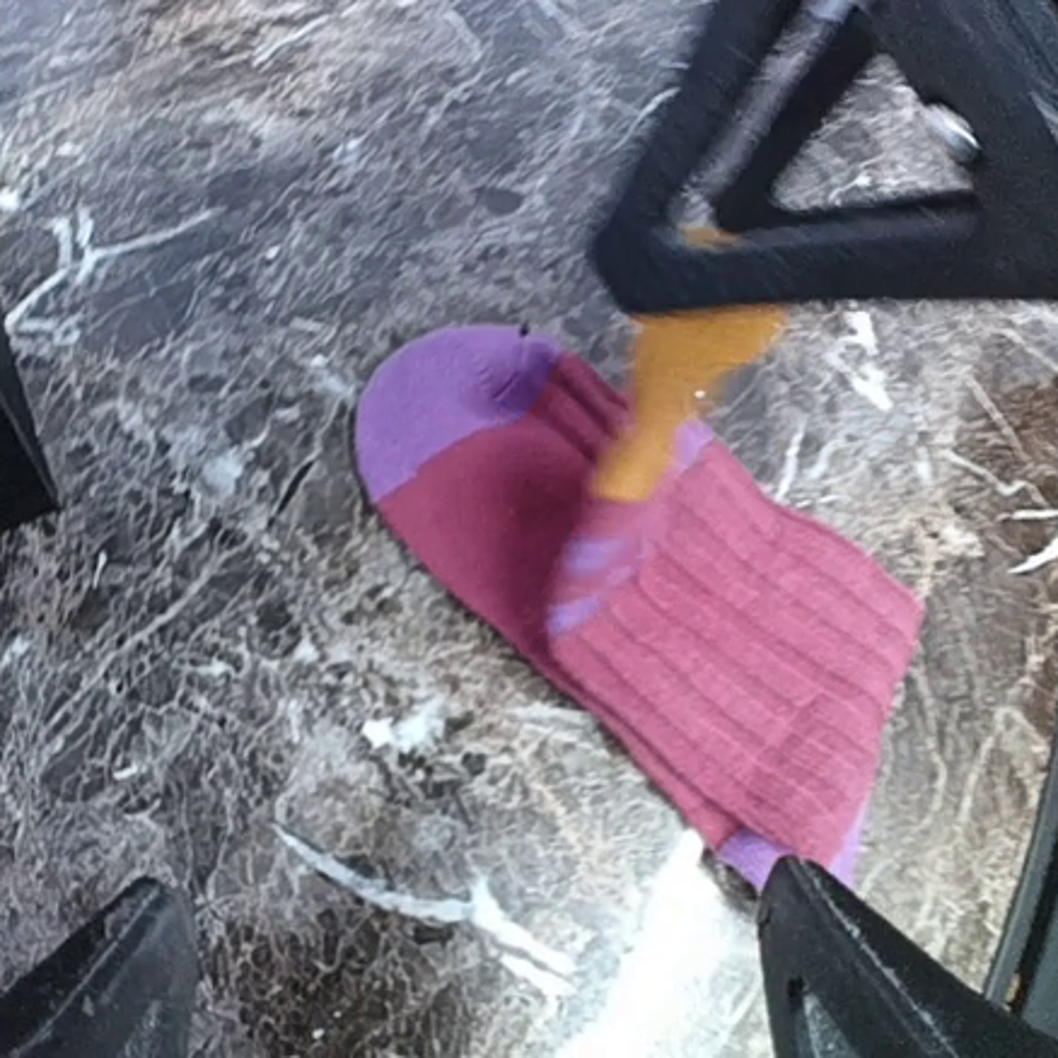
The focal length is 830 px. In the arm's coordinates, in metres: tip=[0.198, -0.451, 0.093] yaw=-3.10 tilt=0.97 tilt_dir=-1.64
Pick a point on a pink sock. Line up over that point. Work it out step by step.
Pink sock: at (730, 636)
Spot straight below the gripper: (416, 922)
Gap right in the picture ≈ 0.074 m
Gap up in the picture ≈ 0.062 m
Picture right, in the arm's axes = (cos(yaw), sin(yaw)) = (cos(-3.10), sin(-3.10)) = (-0.999, -0.042)
Picture up, in the arm's axes = (-sin(yaw), cos(yaw)) = (0.042, -0.999)
Move = gap right × picture right + gap up × picture up = 0.074 × (-0.999, -0.042) + 0.062 × (0.042, -0.999) = (-0.071, -0.065) m
New position = tip + move = (0.198, -0.451) + (-0.071, -0.065) = (0.127, -0.516) m
Length of the move = √((-0.071)² + (-0.065)²) = 0.096 m
Already lined up (within 0.02 m)? 0.096 ≥ 0.02, so no
